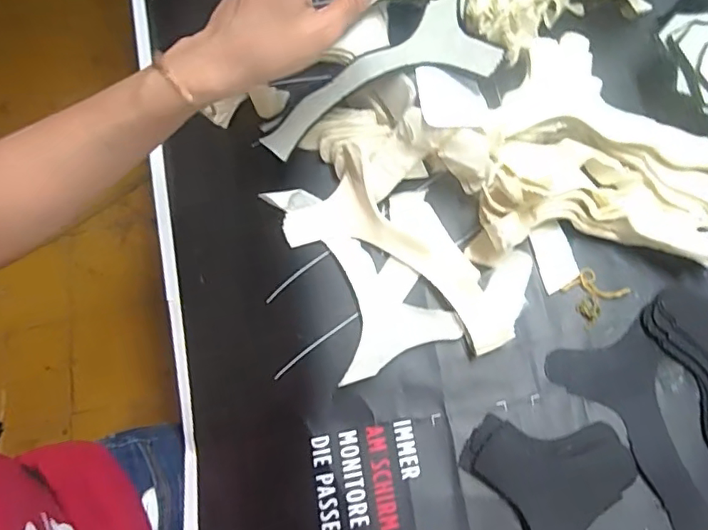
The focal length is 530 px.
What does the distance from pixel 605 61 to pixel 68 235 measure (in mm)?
1161

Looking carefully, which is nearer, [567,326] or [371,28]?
[567,326]

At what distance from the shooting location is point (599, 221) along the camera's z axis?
14.74 inches

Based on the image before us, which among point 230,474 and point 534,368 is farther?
point 230,474

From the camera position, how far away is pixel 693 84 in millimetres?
369

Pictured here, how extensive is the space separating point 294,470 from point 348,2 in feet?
1.016

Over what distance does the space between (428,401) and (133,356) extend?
99.1 cm

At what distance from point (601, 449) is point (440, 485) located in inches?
4.39

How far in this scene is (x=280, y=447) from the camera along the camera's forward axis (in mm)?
384

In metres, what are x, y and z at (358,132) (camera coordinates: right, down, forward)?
(0.005, -0.103, 0.408)

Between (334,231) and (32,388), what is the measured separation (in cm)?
101.7

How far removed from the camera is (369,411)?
1.201 feet

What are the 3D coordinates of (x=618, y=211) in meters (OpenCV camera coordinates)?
(0.195, -0.039, 0.367)

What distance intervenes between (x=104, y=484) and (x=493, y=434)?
300 millimetres

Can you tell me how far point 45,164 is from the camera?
1.167ft

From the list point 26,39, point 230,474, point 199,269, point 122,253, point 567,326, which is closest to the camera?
point 567,326

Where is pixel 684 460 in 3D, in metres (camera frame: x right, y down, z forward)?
(0.224, 0.132, 0.336)

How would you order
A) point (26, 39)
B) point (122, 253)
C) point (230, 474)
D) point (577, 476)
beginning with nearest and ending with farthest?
point (577, 476)
point (230, 474)
point (122, 253)
point (26, 39)

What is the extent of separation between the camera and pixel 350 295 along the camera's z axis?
0.394m

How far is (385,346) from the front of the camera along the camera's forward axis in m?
0.373

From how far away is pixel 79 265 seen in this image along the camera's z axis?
1.234m

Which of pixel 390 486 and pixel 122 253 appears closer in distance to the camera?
pixel 390 486

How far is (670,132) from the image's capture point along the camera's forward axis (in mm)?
369
